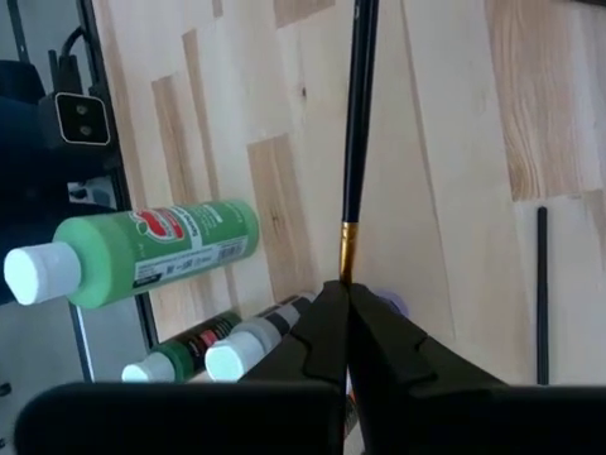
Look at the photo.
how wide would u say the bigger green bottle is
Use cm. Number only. 4.5
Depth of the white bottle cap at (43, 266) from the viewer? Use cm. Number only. 18.8
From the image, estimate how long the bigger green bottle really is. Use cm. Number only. 16.1
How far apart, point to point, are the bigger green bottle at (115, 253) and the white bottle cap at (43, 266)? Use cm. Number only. 3.2
